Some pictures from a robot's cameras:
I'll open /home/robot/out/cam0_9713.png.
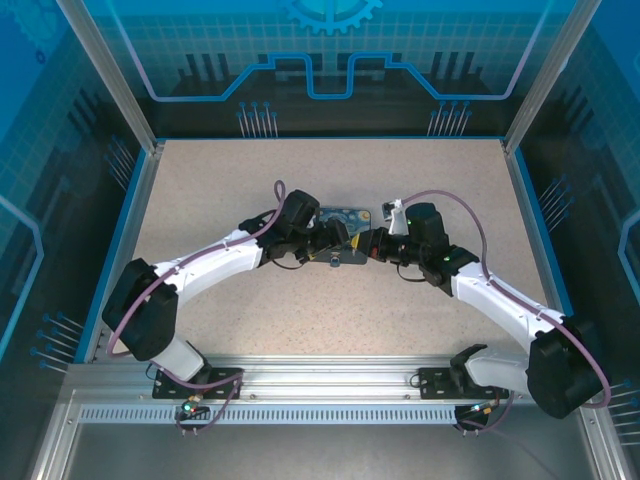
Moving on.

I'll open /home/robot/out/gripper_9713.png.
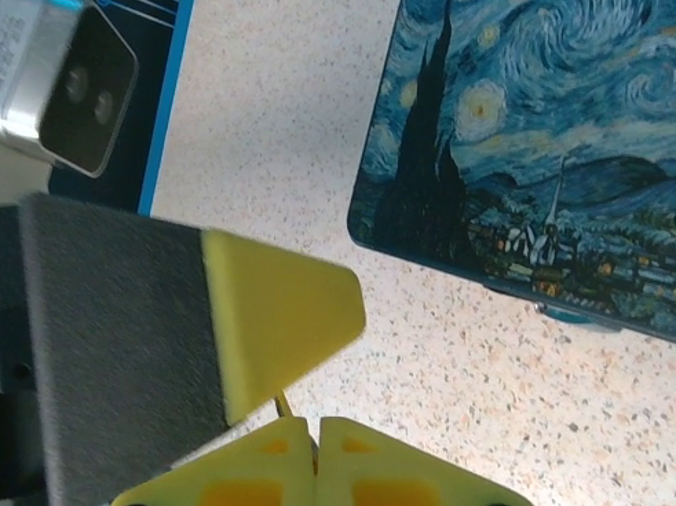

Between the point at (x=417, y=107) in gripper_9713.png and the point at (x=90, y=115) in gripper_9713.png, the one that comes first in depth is the point at (x=90, y=115) in gripper_9713.png.
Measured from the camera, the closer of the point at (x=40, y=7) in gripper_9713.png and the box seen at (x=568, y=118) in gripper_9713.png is the point at (x=40, y=7) in gripper_9713.png.
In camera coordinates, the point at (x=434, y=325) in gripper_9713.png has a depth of 11.7 inches.
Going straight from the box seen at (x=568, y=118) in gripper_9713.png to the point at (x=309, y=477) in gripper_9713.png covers 5.8 inches.
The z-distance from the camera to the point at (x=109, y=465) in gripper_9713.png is 3.5 inches.
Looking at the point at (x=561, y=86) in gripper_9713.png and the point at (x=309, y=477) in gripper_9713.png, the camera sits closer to the point at (x=309, y=477) in gripper_9713.png.
